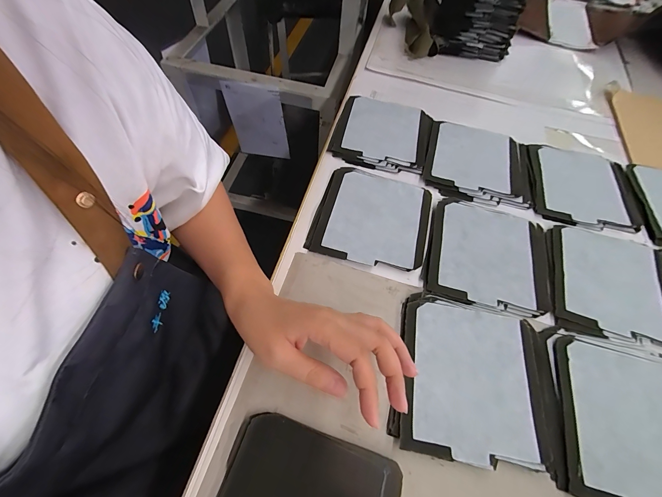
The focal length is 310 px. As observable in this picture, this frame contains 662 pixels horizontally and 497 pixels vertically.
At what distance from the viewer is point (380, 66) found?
54.7 cm

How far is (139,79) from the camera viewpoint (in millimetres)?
220

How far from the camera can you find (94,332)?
219mm

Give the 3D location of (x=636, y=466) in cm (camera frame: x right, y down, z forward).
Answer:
(26.1, 18.6, 26.1)

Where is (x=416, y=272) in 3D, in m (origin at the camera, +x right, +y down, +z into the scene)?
(0.097, 0.028, 0.346)

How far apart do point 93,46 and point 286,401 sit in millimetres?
296

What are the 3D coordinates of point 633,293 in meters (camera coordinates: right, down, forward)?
(0.342, 0.050, 0.345)

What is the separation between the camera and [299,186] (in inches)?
40.54

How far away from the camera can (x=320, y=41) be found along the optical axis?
1306mm

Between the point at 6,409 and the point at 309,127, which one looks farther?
the point at 309,127

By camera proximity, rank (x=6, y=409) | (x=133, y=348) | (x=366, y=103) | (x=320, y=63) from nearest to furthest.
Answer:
(x=6, y=409), (x=133, y=348), (x=366, y=103), (x=320, y=63)

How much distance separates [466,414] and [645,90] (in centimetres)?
79.1

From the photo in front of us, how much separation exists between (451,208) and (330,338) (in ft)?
0.84

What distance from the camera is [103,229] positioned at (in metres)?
0.21

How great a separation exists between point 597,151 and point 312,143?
942 mm

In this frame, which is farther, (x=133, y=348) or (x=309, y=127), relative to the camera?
(x=309, y=127)

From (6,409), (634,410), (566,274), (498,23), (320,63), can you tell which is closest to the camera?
(6,409)

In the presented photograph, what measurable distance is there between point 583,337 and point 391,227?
0.23 m

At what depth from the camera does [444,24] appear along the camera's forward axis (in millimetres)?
585

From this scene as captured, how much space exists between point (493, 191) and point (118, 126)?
41.7cm

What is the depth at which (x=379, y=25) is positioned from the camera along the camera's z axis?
618 millimetres

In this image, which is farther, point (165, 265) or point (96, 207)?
point (165, 265)

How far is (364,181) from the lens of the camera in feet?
1.34
